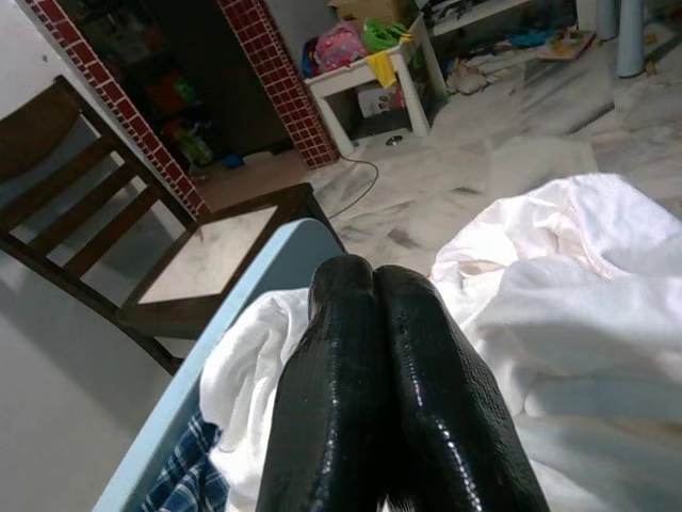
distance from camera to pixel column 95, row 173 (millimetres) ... 993
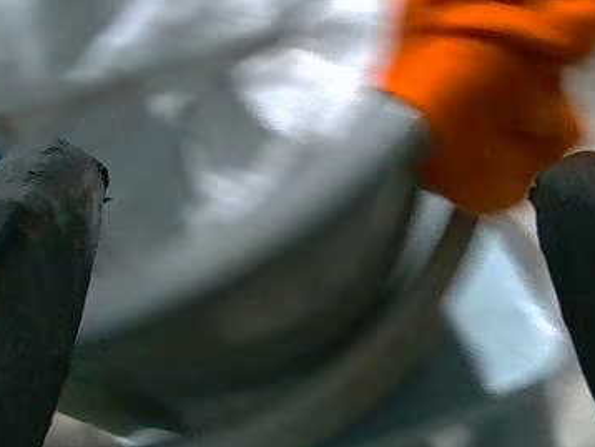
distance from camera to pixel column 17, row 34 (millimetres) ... 165
